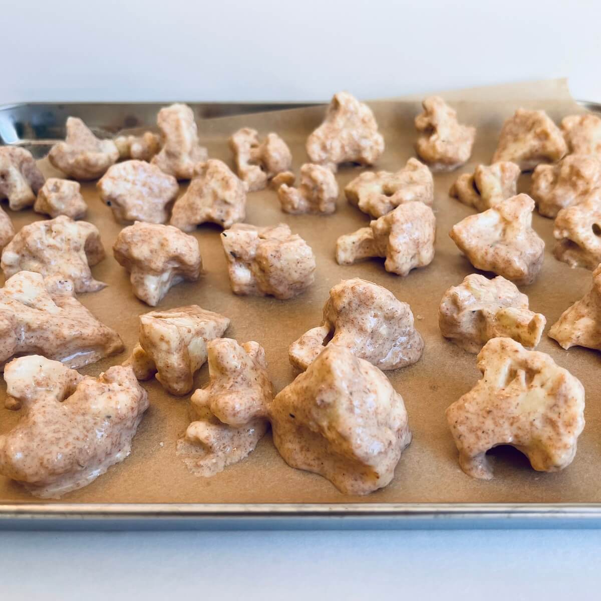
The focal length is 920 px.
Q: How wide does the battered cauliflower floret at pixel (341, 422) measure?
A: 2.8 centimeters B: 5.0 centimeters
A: B
